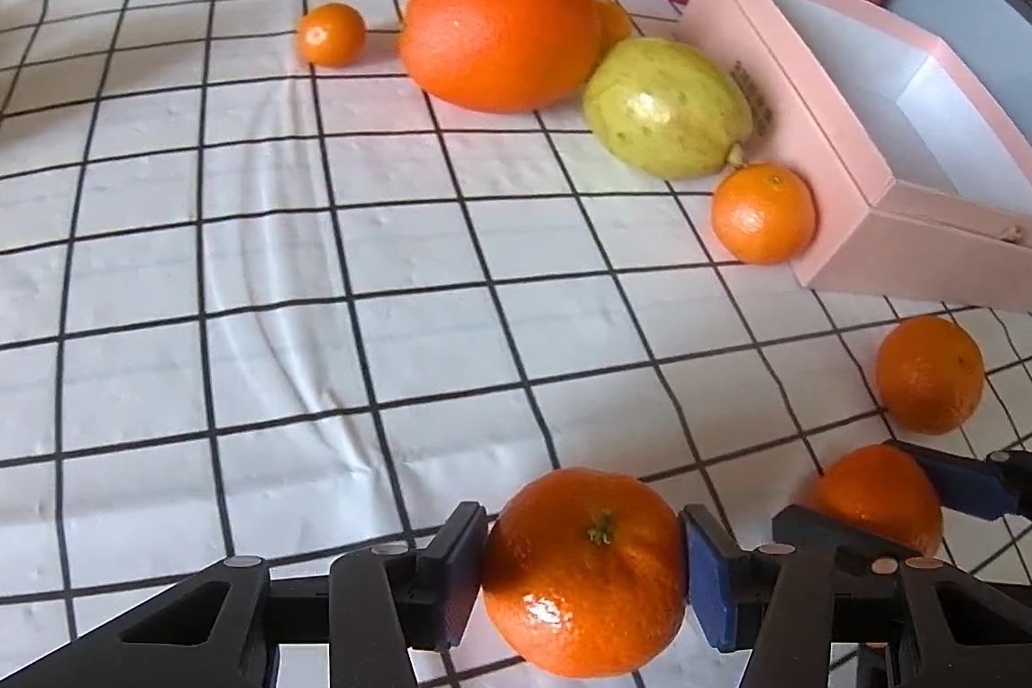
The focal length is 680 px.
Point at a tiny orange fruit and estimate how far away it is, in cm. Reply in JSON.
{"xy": [762, 207], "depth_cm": 25.3}
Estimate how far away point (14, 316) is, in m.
0.158
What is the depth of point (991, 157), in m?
0.373
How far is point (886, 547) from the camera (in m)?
0.170
